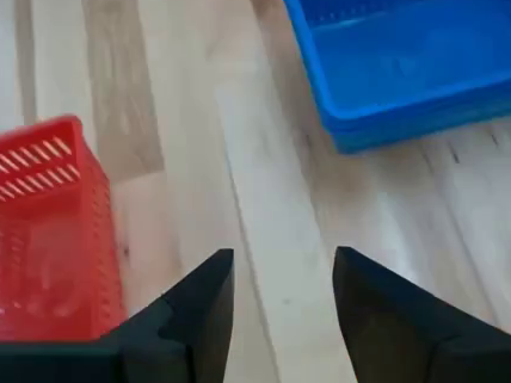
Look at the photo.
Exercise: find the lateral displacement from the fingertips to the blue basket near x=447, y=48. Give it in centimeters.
Right by 12.6 cm.
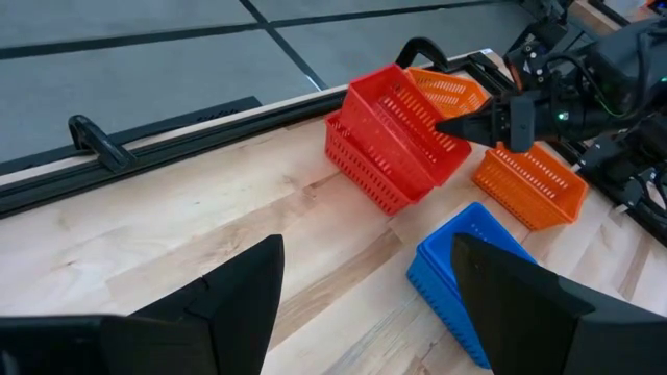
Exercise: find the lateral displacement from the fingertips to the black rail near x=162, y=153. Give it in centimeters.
Left by 20.1 cm.
